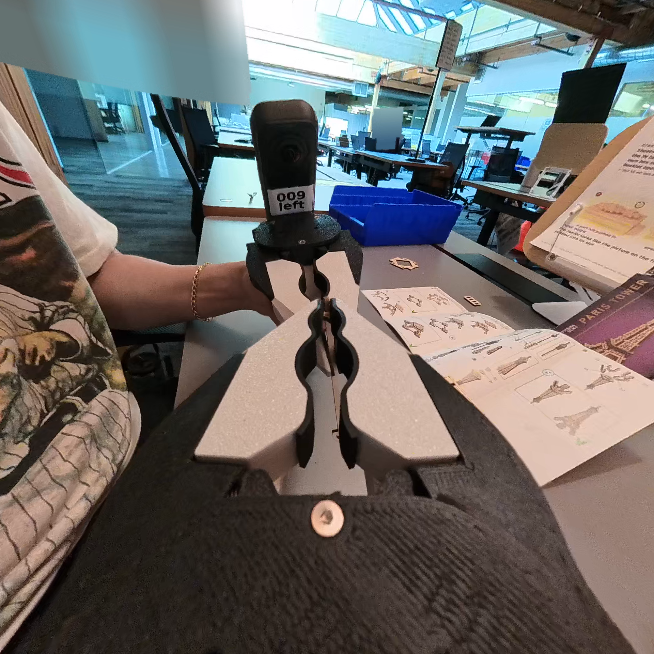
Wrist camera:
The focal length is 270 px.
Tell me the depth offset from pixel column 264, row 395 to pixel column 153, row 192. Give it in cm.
357.2 cm
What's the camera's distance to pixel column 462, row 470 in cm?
6.1 cm
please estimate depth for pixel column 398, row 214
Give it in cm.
64.5 cm
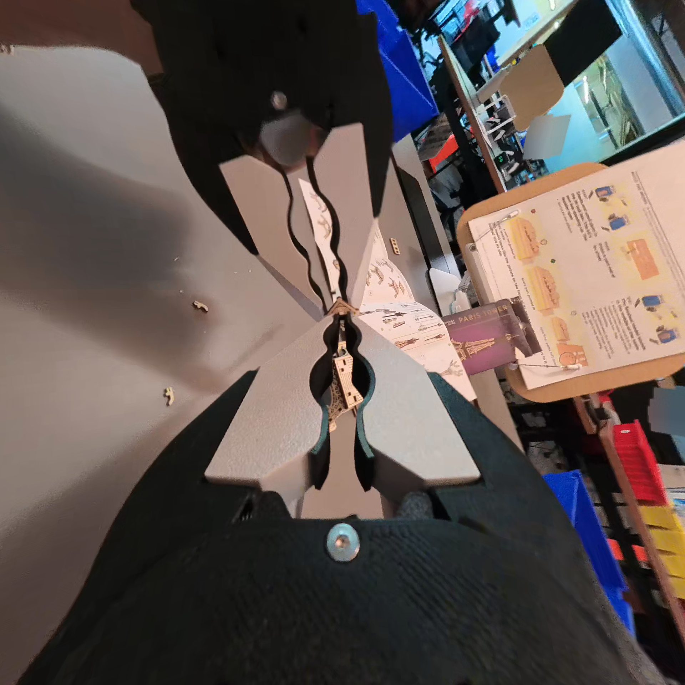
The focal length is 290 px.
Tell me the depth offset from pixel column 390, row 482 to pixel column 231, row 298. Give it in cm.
18.3 cm
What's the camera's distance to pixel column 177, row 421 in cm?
19.6 cm
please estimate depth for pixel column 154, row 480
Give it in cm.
6.3 cm
